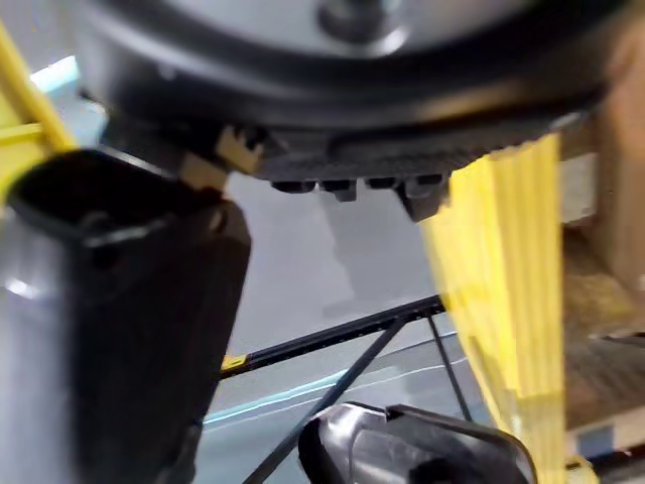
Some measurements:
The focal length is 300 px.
**Could you estimate how far the point at column 619, row 444 is from the camera, in centimeters?**
Around 45.3cm.

**what is distance of the point at column 334, row 169 to the camera
In centimeters, please.**
7.4cm or so.

**What's the camera depth reading for the point at column 302, row 59, in centimeters?**
4.3cm, roughly.

**Give me the range from the camera to the point at column 223, row 208. In centimeters, please.**
Looks like 5.6cm.

**Can you tell how far the point at column 23, row 457 is from the camera, in centimeters?**
About 4.2cm.

